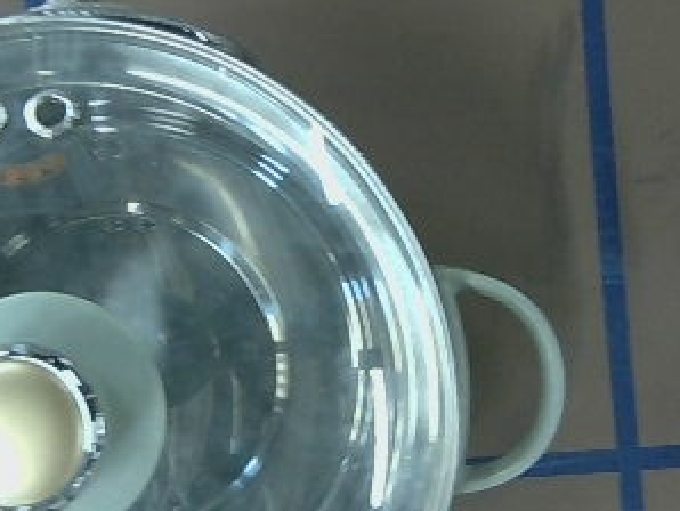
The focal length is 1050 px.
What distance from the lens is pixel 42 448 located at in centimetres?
26.2

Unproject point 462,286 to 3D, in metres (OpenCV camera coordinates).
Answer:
(0.039, 0.010, 0.340)

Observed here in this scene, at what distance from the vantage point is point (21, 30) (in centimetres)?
31.6

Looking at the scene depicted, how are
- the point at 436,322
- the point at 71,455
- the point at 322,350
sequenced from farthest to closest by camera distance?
1. the point at 322,350
2. the point at 436,322
3. the point at 71,455

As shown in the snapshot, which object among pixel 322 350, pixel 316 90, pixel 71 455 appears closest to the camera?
pixel 71 455

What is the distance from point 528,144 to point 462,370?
0.157 meters

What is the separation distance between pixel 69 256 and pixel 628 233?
0.235 meters

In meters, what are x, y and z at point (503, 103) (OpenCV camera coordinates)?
(0.070, -0.066, 0.456)

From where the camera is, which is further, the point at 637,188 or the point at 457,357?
the point at 637,188

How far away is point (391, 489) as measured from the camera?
339 millimetres

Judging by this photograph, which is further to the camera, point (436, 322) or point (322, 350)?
point (322, 350)

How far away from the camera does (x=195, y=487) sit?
40.3 cm

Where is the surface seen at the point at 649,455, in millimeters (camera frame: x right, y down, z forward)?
(132, 85, 458)

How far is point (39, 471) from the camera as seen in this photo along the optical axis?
262 millimetres

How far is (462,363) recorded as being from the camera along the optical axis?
33.3cm

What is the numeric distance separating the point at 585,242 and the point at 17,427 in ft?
0.900

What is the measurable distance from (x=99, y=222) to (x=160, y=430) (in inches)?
5.12

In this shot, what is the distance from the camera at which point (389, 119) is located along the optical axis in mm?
456

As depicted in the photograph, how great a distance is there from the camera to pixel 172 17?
454mm

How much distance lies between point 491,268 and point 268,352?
114 mm

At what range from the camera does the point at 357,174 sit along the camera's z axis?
0.321 metres

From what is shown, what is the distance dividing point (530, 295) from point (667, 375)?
0.221ft

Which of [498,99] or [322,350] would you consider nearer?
[322,350]
